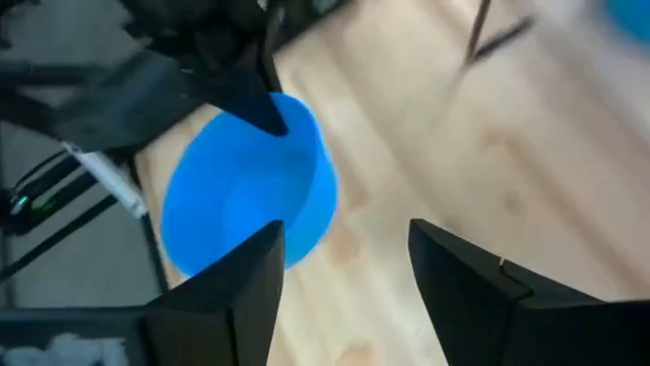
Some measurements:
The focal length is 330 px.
Sighting down the gripper, is the plain blue mini bowl @ (254, 177) within 2.7 centimetres of that line? Yes or no? no
Can you tell how far the plain blue mini bowl @ (254, 177) is from the camera? Tell me briefly. Approximately 24.6 centimetres.
